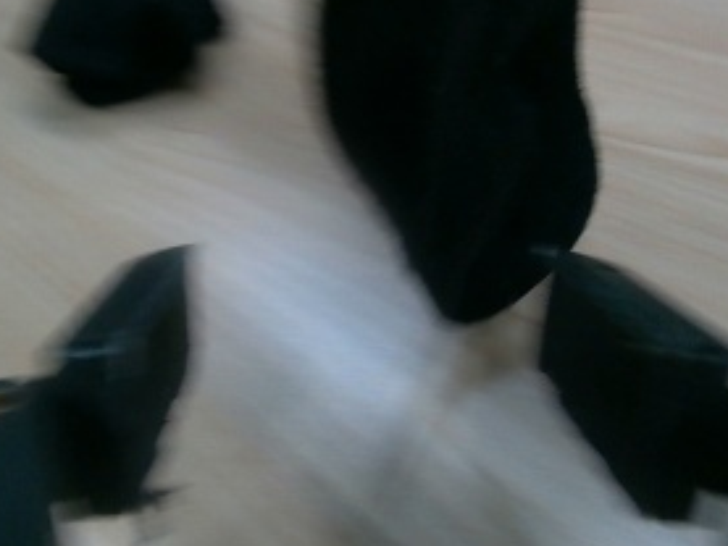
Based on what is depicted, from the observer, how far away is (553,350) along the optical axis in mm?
93

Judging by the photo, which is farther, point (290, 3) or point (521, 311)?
point (290, 3)

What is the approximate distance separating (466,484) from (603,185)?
10.6 centimetres

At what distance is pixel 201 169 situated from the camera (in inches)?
7.44

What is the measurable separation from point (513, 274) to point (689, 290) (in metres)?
0.07

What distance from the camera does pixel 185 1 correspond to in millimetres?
213

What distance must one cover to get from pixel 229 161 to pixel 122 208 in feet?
0.13

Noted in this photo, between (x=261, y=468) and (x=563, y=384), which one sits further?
(x=261, y=468)

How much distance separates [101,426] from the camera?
0.07 m

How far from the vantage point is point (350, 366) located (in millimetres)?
145

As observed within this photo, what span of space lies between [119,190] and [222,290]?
58mm

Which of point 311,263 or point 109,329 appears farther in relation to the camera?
point 311,263

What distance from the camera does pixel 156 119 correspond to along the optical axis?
20.5 cm

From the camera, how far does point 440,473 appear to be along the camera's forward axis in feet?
0.43

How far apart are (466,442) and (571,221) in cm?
5.5

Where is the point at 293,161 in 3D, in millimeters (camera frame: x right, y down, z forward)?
(-24, -38, 191)

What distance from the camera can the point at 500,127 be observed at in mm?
103

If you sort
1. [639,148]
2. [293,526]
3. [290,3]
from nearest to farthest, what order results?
[293,526] < [639,148] < [290,3]

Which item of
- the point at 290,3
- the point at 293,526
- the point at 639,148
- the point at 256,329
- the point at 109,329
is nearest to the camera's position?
the point at 109,329

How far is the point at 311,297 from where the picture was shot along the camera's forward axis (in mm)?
158

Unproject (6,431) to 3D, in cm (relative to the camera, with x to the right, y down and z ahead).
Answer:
(-3.9, 1.7, 5.9)

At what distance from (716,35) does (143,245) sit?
0.23 metres

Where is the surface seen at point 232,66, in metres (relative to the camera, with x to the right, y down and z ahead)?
(-0.053, -0.084, 0.225)
